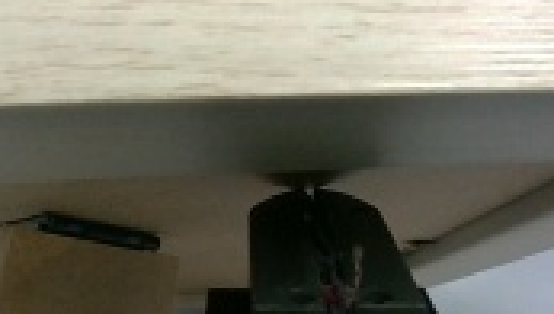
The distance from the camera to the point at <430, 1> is 0.068 m.
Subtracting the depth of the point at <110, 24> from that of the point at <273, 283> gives 0.022 m.
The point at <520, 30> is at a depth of 0.068 m.
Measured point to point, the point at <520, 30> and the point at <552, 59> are 0.004 m apart.
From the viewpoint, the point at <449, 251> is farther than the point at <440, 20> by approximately 0.124 m.
